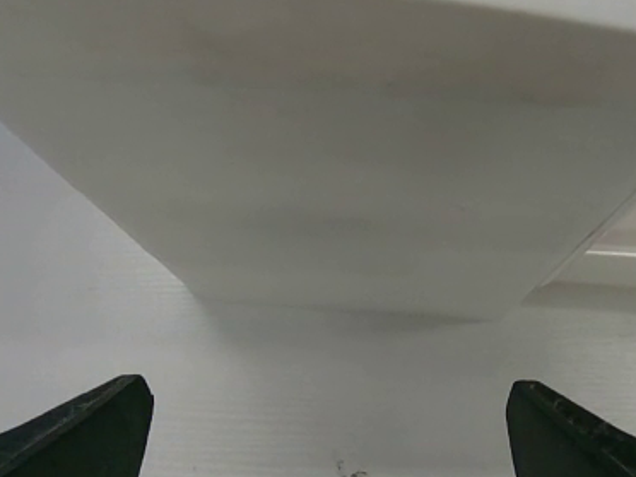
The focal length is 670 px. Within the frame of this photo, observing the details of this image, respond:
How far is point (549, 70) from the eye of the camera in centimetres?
12.1

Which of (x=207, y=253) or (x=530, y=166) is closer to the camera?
(x=530, y=166)

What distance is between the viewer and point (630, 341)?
33.7 cm

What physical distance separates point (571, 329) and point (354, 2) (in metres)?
0.28

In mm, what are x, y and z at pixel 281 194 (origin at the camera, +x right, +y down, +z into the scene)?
(-10, -12, 194)

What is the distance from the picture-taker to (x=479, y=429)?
1.081 ft

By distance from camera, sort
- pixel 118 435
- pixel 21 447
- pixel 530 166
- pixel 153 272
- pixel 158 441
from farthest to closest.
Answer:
pixel 153 272
pixel 158 441
pixel 530 166
pixel 118 435
pixel 21 447

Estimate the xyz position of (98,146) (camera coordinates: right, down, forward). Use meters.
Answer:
(-0.056, -0.023, 0.176)

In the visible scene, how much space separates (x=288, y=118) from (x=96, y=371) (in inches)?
9.90

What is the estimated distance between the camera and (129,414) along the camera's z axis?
138mm

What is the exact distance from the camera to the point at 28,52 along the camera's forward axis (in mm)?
136

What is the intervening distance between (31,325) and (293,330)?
142 mm

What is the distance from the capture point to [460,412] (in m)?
0.33

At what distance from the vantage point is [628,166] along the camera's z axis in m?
0.15

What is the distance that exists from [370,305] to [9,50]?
0.23 metres

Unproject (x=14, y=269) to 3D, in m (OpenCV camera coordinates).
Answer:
(-0.167, 0.018, 0.376)

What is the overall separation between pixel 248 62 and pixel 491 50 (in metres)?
0.04

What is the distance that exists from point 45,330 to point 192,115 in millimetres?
253

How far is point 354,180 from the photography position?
0.590ft

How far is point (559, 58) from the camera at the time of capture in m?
0.12

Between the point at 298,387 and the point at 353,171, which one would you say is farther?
the point at 298,387

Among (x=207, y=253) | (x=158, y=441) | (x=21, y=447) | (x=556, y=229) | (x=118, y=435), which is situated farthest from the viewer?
(x=158, y=441)

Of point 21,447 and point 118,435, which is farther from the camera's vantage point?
point 118,435
